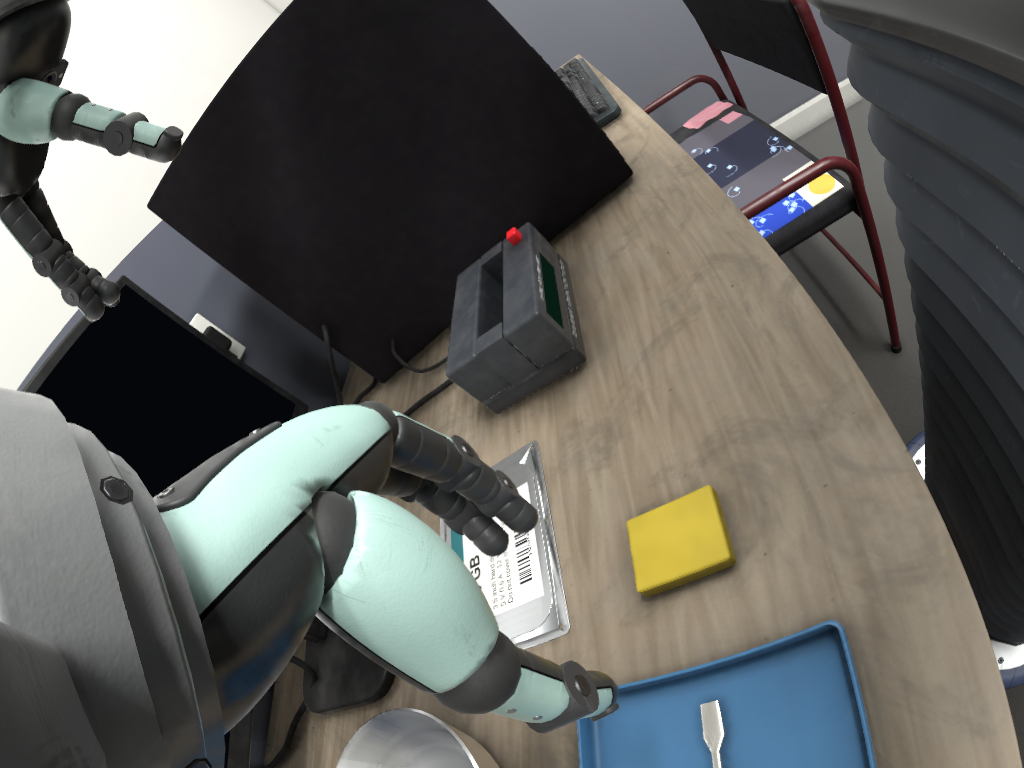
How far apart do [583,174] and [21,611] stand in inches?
19.90

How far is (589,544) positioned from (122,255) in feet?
2.080

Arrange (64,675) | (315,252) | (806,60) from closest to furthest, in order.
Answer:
(64,675) → (315,252) → (806,60)

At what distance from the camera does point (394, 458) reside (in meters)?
0.125

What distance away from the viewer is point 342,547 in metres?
0.071

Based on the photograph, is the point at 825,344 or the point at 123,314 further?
the point at 123,314

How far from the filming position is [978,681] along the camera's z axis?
0.327 feet

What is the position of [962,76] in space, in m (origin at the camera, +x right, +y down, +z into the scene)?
(0.151, -0.103, 0.092)

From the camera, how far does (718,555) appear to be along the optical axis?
0.667 ft

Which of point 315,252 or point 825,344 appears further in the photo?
point 315,252

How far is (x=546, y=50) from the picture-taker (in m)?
1.285

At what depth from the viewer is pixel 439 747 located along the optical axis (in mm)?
243

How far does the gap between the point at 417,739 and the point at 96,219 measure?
0.682 m

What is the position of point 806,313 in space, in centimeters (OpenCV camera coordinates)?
(17.1, -4.1, 25.0)

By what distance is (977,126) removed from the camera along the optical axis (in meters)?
0.108

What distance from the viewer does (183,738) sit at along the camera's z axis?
3.1 cm

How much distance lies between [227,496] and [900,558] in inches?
8.97

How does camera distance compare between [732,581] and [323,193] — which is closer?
[732,581]

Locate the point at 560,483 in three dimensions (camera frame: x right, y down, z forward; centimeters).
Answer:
(3.1, 6.4, 31.4)

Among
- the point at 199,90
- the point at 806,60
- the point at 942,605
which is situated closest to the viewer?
the point at 942,605

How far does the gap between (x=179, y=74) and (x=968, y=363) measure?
1209 mm

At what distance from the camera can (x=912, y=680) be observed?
0.120 m

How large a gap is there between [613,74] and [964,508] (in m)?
1.503
